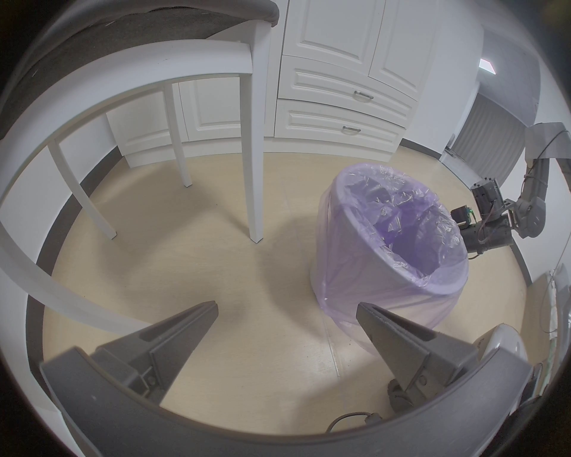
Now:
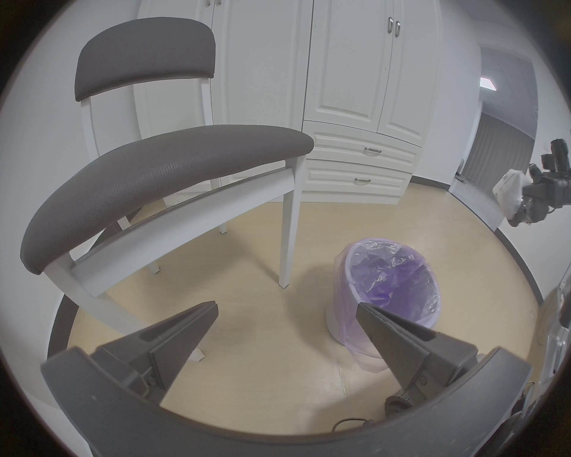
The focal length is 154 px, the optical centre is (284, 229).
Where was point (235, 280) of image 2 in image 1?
[198, 236]
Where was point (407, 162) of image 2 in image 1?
[401, 114]
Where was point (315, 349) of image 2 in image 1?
[298, 319]
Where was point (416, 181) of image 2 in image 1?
[407, 145]
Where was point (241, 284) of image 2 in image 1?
[204, 241]
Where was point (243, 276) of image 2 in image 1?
[207, 232]
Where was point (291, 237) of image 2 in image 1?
[256, 160]
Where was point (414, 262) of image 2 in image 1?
[423, 200]
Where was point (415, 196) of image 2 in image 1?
[407, 159]
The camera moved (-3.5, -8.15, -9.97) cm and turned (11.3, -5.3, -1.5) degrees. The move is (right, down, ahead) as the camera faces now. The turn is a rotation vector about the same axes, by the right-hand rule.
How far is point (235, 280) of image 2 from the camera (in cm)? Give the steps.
Match in image 1: (198, 236)
Lens distortion: too large to triangulate
Depth by eye ≈ 49.6 cm
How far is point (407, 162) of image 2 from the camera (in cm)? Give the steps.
Match in image 1: (401, 114)
Lens distortion: too large to triangulate
Depth by eye ≈ 75.4 cm
